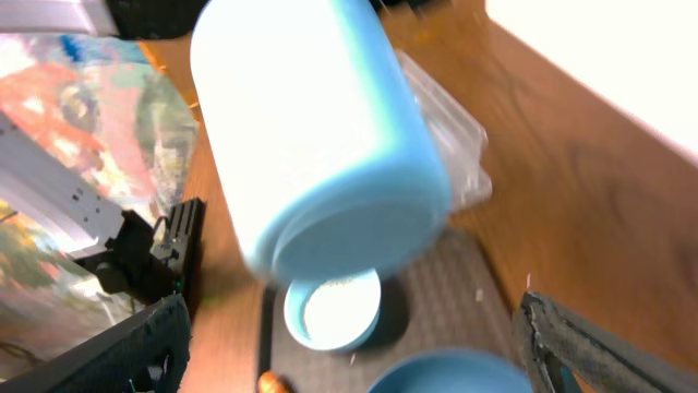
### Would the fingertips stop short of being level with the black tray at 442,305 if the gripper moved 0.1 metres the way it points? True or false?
true

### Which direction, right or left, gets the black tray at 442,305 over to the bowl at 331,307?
left

